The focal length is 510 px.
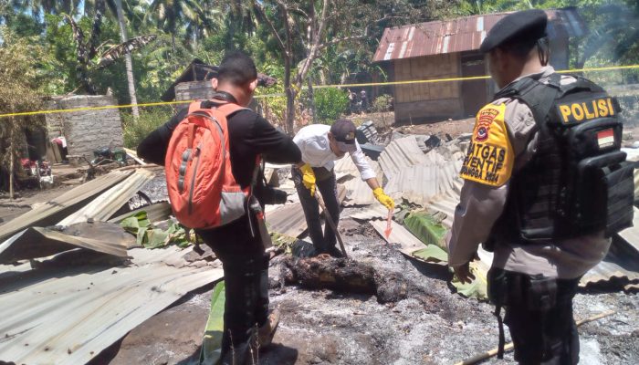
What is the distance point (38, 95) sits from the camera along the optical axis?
41.7 ft

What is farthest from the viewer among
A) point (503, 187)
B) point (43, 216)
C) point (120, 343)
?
point (43, 216)

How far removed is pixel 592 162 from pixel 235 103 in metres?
1.63

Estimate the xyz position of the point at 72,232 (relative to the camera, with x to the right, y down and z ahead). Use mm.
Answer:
(-2304, 464, 4805)

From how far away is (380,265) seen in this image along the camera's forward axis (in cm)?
464

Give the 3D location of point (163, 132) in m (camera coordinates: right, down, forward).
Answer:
(-0.80, -0.25, 2.64)

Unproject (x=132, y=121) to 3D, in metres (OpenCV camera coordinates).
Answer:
(-6.54, -2.13, 18.03)

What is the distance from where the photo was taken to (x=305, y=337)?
3.36 metres

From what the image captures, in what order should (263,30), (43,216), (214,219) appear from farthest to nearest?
(263,30), (43,216), (214,219)

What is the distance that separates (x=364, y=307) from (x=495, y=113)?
2399 millimetres

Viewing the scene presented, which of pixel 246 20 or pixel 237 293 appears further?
pixel 246 20

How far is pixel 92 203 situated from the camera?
577cm

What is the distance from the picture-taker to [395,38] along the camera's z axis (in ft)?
60.8

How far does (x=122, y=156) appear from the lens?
14688mm

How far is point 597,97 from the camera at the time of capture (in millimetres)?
1821

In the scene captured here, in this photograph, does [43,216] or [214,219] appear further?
[43,216]

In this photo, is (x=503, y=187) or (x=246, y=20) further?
(x=246, y=20)

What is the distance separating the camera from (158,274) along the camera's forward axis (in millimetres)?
4426

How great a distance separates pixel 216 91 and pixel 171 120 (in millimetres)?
277

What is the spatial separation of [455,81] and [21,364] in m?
16.4

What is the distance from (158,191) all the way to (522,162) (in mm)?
9562

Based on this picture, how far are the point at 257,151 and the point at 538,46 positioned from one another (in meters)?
1.28

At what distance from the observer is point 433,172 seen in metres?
7.65
